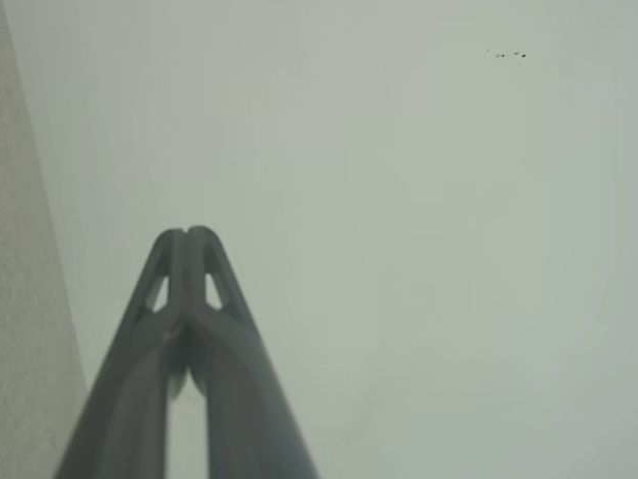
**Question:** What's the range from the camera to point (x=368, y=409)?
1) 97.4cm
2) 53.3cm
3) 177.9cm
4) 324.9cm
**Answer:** 1

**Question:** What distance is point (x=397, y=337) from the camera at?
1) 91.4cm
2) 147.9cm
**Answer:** 1

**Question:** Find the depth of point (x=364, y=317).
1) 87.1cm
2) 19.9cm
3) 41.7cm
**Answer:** 1

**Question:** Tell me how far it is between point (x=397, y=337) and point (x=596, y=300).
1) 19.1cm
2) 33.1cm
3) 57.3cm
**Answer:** 2

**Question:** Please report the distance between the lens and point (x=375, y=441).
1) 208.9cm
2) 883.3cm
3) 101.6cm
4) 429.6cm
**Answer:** 3

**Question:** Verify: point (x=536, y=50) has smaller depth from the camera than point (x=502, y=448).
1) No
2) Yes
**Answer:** 2

